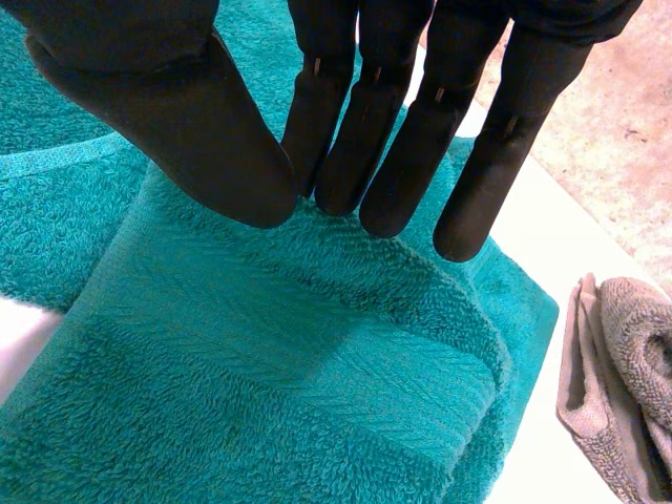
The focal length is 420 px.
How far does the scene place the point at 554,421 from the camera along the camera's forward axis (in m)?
0.247

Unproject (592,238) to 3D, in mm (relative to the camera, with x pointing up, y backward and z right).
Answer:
(13, -531, 337)

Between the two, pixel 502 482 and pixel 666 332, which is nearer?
pixel 502 482

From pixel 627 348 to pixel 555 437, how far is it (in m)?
0.072

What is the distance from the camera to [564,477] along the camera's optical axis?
22.4 centimetres

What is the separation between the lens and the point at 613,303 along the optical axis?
30.7 cm

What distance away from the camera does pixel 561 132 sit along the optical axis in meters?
0.577

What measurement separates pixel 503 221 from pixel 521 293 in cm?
11.4

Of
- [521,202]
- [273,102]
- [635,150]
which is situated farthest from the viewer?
[635,150]

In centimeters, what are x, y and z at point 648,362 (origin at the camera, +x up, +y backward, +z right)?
(-7.0, -25.1, 19.4)

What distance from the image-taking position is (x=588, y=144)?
564 millimetres

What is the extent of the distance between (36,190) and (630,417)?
1.111 ft

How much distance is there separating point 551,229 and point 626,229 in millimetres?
213

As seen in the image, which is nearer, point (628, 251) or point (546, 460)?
point (546, 460)

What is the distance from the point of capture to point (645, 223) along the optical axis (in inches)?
22.22

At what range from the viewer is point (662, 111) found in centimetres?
51.0

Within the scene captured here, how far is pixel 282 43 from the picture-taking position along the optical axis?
0.327m
